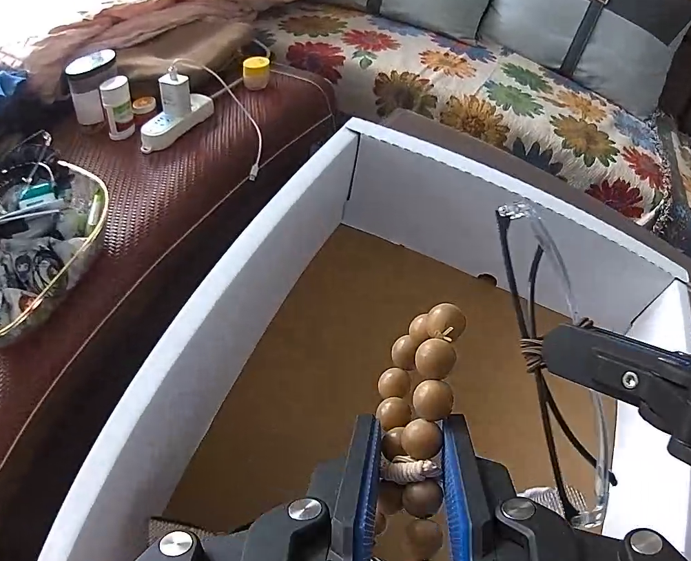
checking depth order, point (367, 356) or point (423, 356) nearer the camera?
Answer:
point (423, 356)
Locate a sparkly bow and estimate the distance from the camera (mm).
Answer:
I can't find the sparkly bow in this picture.
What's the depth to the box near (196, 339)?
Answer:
211 mm
